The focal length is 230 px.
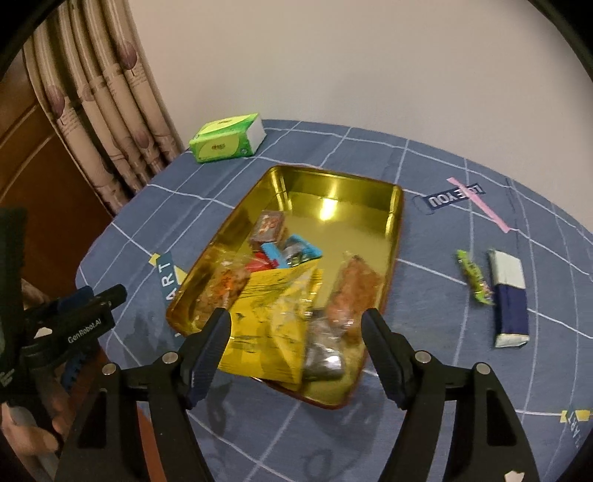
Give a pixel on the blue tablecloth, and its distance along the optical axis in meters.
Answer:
[423, 321], 0.193 meters

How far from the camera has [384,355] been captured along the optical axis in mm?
79

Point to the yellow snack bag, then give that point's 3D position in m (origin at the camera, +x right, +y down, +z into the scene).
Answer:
(276, 326), at (-0.013, 0.049, 0.147)

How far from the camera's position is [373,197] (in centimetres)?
26.8

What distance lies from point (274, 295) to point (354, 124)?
1.401ft

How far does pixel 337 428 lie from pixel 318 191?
0.902 ft

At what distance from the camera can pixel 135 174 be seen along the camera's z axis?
2.306 ft

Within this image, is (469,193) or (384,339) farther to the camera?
(469,193)

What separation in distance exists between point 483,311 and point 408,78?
0.396m

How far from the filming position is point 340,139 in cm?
40.4

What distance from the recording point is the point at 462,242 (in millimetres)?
234

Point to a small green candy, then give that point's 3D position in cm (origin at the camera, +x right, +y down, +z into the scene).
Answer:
(474, 276), at (19.6, 2.6, 19.3)

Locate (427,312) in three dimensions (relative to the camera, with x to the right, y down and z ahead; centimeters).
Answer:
(13.2, 6.0, 19.7)

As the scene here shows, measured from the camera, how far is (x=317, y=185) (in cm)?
29.2

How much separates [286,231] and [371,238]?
104mm

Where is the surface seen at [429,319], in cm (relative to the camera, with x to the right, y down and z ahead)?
(13.3, 6.6, 19.3)

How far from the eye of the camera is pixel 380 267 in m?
0.234

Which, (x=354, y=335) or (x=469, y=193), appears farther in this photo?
(x=469, y=193)

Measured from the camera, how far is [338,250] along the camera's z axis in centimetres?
25.6

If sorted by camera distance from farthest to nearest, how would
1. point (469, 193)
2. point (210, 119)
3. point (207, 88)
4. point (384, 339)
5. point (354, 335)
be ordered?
point (210, 119)
point (207, 88)
point (469, 193)
point (354, 335)
point (384, 339)

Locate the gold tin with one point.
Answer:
(393, 237)

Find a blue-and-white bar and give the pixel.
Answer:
(510, 297)
